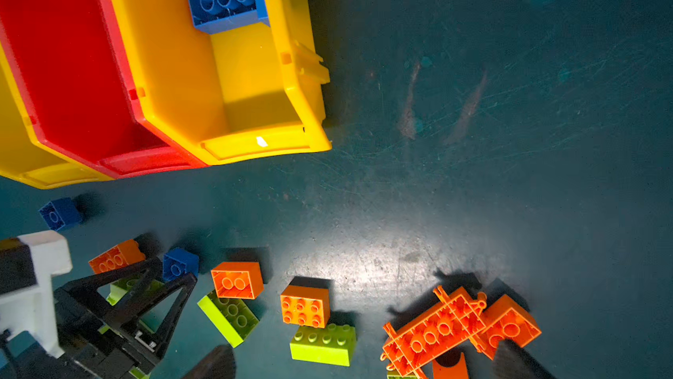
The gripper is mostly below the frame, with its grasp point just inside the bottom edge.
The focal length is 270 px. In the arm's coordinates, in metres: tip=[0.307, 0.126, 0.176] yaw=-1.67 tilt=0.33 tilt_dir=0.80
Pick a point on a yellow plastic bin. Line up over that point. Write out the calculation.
Yellow plastic bin: pixel (227, 90)
Spot straight below the gripper: (397, 216)
Gap right in the image ~ -0.164 m
Gap up in the image ~ 0.106 m
Image right, in the arm's axes = (cos(yaw), sin(yaw)) = (cos(-1.67), sin(-1.67)) = (-0.099, -0.995)
Image up, in the arm's axes = (-sin(yaw), cos(yaw)) = (0.995, -0.099)
Move = gap right * image right + gap up * image up = -0.164 * (-0.099, -0.995) + 0.106 * (0.995, -0.099) = (0.122, 0.153) m
Target = tip + move = (0.307, 0.126) + (0.122, 0.153) = (0.429, 0.279) m
Distance to move = sqrt(0.122**2 + 0.153**2) = 0.196 m
Lined up to begin with (within 0.02 m)? 0.196 >= 0.02, so no
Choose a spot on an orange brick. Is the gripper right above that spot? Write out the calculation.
Orange brick: pixel (303, 300)
Spot straight below the gripper: (397, 216)
Gap right in the image ~ -0.091 m
Gap up in the image ~ -0.086 m
Image right, in the arm's axes = (cos(yaw), sin(yaw)) = (cos(-1.67), sin(-1.67)) = (-0.099, -0.995)
Image up, in the arm's axes = (-sin(yaw), cos(yaw)) = (0.995, -0.099)
Move = gap right * image right + gap up * image up = -0.091 * (-0.099, -0.995) + (-0.086) * (0.995, -0.099) = (-0.077, 0.099) m
Target = tip + move = (0.307, 0.126) + (-0.077, 0.099) = (0.230, 0.225) m
Distance to move = sqrt((-0.077)**2 + 0.099**2) = 0.125 m
Lined up (within 0.02 m)? 0.125 >= 0.02, so no
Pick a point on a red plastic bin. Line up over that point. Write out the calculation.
Red plastic bin: pixel (47, 20)
Spot straight below the gripper: (397, 216)
Gap right in the image ~ -0.300 m
Gap up in the image ~ 0.157 m
Image right, in the arm's axes = (cos(yaw), sin(yaw)) = (cos(-1.67), sin(-1.67)) = (-0.099, -0.995)
Image up, in the arm's axes = (-sin(yaw), cos(yaw)) = (0.995, -0.099)
Move = gap right * image right + gap up * image up = -0.300 * (-0.099, -0.995) + 0.157 * (0.995, -0.099) = (0.186, 0.283) m
Target = tip + move = (0.307, 0.126) + (0.186, 0.283) = (0.493, 0.409) m
Distance to move = sqrt(0.186**2 + 0.283**2) = 0.339 m
Lined up to begin with (within 0.02 m)? 0.339 >= 0.02, so no
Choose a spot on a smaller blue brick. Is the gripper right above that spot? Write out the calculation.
Smaller blue brick: pixel (60, 215)
Spot straight below the gripper: (397, 216)
Gap right in the image ~ -0.408 m
Gap up in the image ~ -0.023 m
Image right, in the arm's axes = (cos(yaw), sin(yaw)) = (cos(-1.67), sin(-1.67)) = (-0.099, -0.995)
Image up, in the arm's axes = (-sin(yaw), cos(yaw)) = (0.995, -0.099)
Move = gap right * image right + gap up * image up = -0.408 * (-0.099, -0.995) + (-0.023) * (0.995, -0.099) = (0.018, 0.408) m
Target = tip + move = (0.307, 0.126) + (0.018, 0.408) = (0.325, 0.534) m
Distance to move = sqrt(0.018**2 + 0.408**2) = 0.408 m
Lined up (within 0.02 m)? 0.408 >= 0.02, so no
